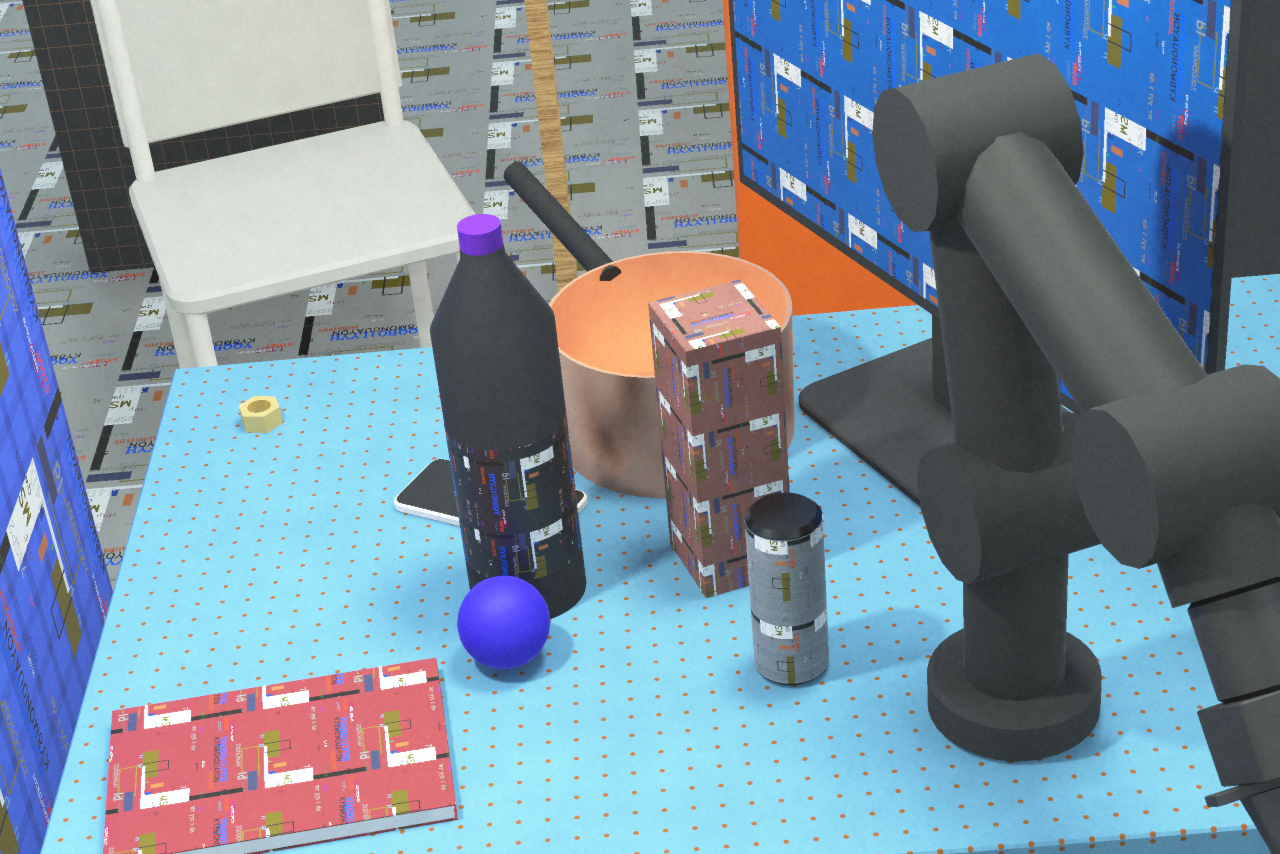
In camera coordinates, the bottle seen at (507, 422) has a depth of 1.54 metres.
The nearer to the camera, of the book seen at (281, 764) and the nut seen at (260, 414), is the book.
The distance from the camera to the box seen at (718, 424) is 1.57 metres.
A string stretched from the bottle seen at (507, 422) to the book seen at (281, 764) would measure 0.28 metres.
